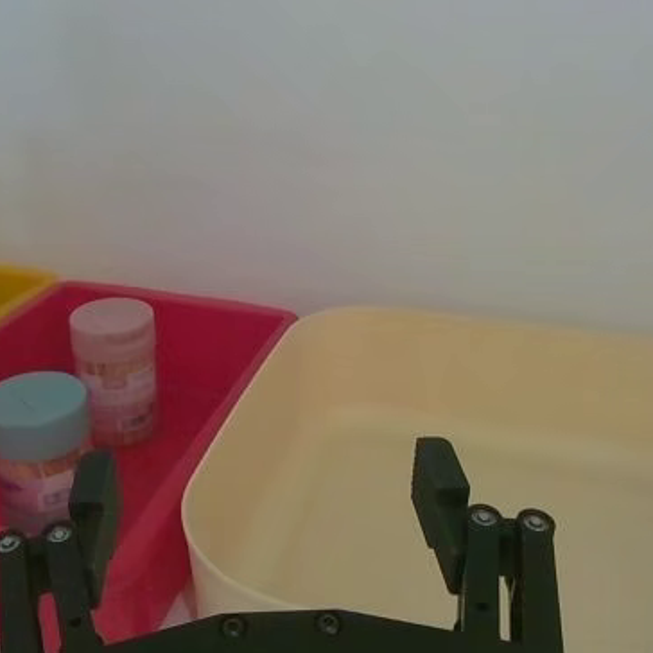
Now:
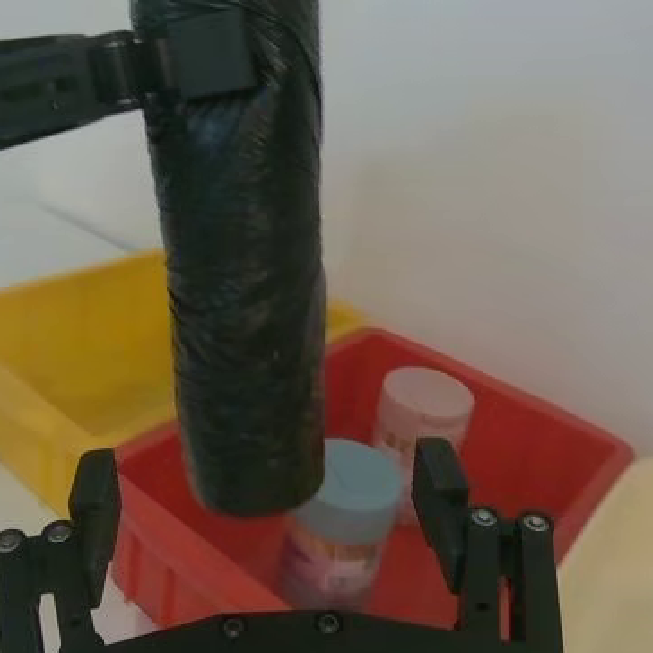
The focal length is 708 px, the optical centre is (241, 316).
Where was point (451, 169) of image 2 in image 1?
[93, 121]
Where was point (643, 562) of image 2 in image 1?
[329, 405]
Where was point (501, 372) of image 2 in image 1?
[191, 291]
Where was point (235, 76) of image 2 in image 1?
moved
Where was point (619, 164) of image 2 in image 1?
[222, 83]
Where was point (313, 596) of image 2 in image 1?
[37, 519]
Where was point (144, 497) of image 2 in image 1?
out of view
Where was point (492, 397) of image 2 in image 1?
[177, 309]
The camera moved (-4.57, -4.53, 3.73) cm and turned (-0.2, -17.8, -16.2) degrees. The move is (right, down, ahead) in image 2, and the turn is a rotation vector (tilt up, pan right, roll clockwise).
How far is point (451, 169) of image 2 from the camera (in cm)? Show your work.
Match in image 1: (93, 121)
Lens distortion: small
With the camera's turn undone = (93, 121) rotated by (0.2, 17.8, 16.2) degrees = (373, 117)
Parallax in x = 373 - 451 = -78 px
Pixels from centre = 373 - 241 = 132 px
Depth = (focal length * move right - pixels from centre * move ahead) / parallax = (708 * (-4.57) - 132 * 3.73) / (-78) = (-3235.56 - 492.36) / (-78) = -3727.92 / (-78) = 47.8 cm
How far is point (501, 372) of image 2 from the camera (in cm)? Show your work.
Match in image 1: (191, 291)
Lens distortion: small
With the camera's turn undone = (191, 291) rotated by (0.2, 17.8, 16.2) degrees = (421, 306)
Parallax in x = 421 - 501 = -80 px
Pixels from centre = 421 - 241 = 180 px
Depth = (focal length * move right - pixels from centre * move ahead) / parallax = (708 * (-4.57) - 180 * 3.73) / (-80) = (-3235.56 - 671.4) / (-80) = -3906.96 / (-80) = 48.8 cm
